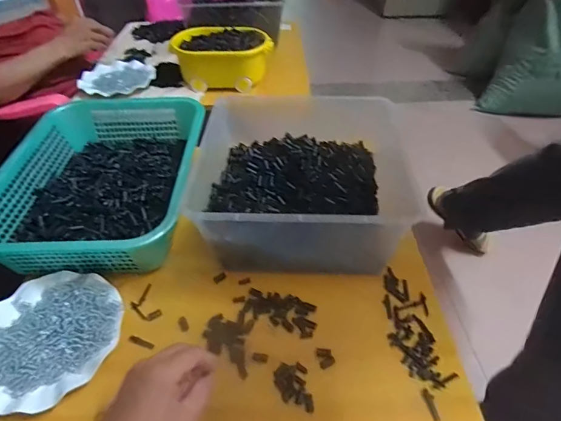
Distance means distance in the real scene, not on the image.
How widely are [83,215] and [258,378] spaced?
0.362 meters

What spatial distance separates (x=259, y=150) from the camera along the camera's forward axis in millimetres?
674

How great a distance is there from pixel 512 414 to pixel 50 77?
4.332 feet

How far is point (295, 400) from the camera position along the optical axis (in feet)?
1.432

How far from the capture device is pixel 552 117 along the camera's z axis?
5.424ft

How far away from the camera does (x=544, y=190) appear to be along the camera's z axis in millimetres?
822

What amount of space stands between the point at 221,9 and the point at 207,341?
1.014 meters

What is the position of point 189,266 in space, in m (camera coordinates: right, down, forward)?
(-0.136, 0.084, 0.574)

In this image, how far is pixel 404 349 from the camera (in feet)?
1.574

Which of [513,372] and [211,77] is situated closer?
[513,372]

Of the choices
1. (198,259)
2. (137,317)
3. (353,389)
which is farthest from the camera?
(198,259)

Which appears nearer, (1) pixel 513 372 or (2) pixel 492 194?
(1) pixel 513 372

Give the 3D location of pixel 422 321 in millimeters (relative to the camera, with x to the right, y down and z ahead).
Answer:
(188, 146, 506)

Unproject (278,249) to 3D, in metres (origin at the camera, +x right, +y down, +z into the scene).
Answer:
(-0.004, 0.059, 0.578)

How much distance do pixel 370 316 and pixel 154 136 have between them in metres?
0.551

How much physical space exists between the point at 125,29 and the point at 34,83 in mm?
406

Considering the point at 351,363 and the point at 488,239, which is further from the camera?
the point at 488,239

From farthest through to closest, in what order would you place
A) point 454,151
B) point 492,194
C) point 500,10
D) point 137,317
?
point 500,10 > point 454,151 > point 492,194 > point 137,317

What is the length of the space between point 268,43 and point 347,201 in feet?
1.732

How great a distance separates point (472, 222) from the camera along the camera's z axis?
101.0 cm

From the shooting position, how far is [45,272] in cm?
54.4

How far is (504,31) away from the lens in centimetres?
186.8

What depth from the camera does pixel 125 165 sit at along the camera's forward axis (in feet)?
2.224
